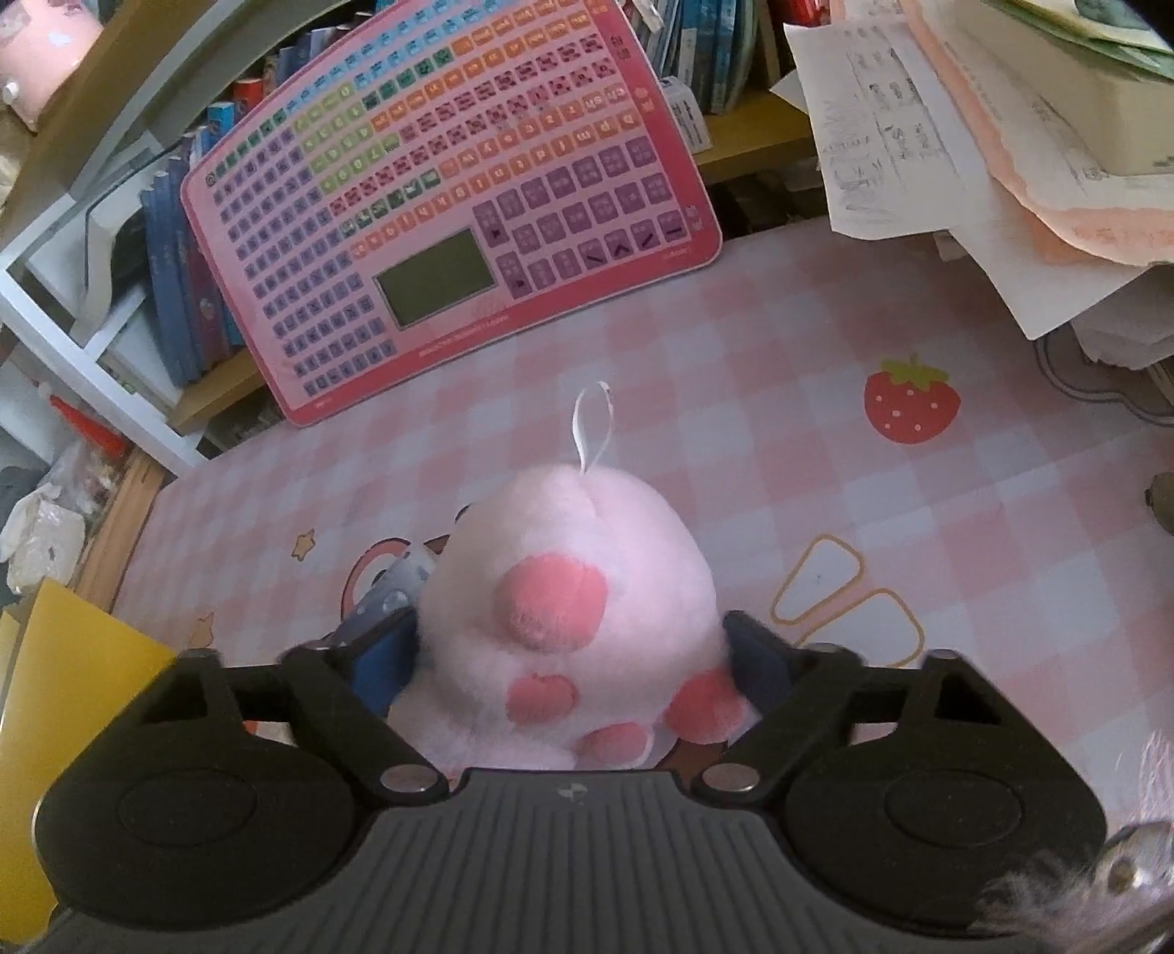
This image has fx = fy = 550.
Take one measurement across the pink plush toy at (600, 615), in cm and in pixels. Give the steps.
Physical size: about 6.5 cm
Endpoints: (419, 626), (717, 609)
Size in the image = sqrt((717 - 419)^2 + (626 - 609)^2) = 298 px
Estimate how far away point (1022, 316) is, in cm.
9.7
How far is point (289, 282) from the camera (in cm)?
30.5
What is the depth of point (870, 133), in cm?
14.5
